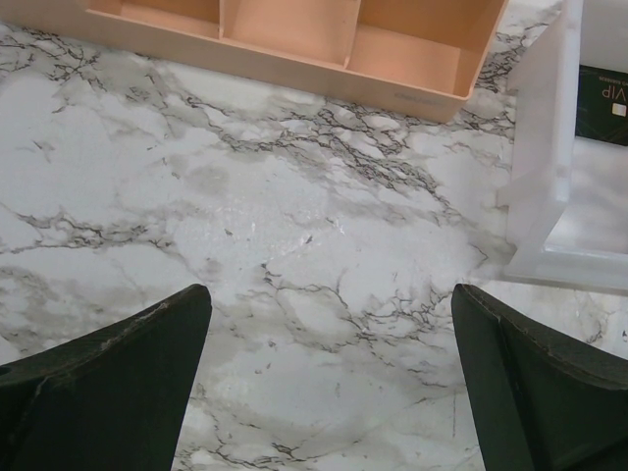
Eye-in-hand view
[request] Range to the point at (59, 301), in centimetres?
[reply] It's about 29 cm away.
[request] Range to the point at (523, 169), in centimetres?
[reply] It's about 27 cm away.
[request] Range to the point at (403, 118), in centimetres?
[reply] It's about 31 cm away.
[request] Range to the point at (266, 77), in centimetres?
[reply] It's about 30 cm away.
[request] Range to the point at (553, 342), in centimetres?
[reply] It's about 9 cm away.
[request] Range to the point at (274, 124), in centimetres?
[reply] It's about 31 cm away.
